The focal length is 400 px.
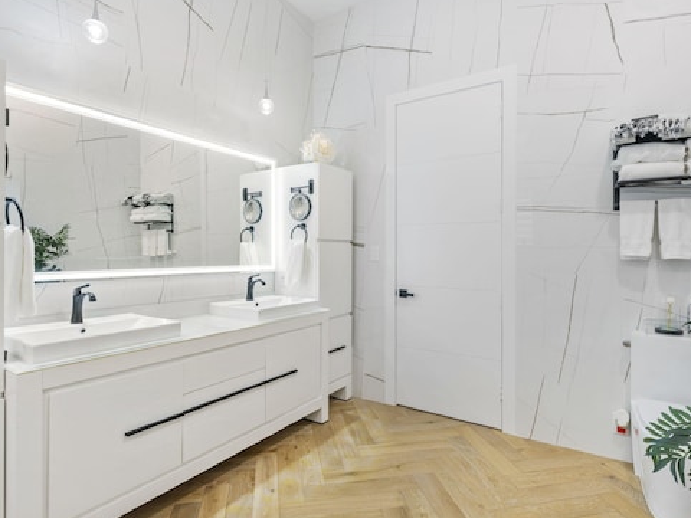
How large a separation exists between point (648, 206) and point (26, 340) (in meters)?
2.91

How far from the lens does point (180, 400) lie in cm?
181

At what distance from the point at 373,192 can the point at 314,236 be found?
0.64m

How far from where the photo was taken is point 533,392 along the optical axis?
2.51m

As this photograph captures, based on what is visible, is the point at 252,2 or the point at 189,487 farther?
the point at 252,2

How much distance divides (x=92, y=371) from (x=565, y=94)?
2788mm

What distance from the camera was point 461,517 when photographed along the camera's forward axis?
178cm

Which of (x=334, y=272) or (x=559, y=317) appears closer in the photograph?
(x=559, y=317)

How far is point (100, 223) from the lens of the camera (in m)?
2.07

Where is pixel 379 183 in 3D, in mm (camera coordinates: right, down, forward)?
(263, -590, 3140)

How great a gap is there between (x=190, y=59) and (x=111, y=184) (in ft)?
3.16

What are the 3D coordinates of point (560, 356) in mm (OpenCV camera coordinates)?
(1300, 588, 2420)

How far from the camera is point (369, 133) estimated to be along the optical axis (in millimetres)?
3172

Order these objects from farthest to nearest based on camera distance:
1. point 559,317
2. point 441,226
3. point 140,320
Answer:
1. point 441,226
2. point 559,317
3. point 140,320

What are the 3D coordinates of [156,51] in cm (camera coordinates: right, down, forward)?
(-109, -119, 231)

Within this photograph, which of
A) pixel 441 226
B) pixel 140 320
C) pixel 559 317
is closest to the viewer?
pixel 140 320

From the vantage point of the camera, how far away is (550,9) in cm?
242

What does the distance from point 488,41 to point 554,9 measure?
393mm

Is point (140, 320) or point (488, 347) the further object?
point (488, 347)

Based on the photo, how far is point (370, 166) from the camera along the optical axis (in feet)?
10.4

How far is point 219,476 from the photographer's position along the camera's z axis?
2077 millimetres

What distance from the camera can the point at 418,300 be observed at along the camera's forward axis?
2.97 metres

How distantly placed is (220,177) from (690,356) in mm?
2858
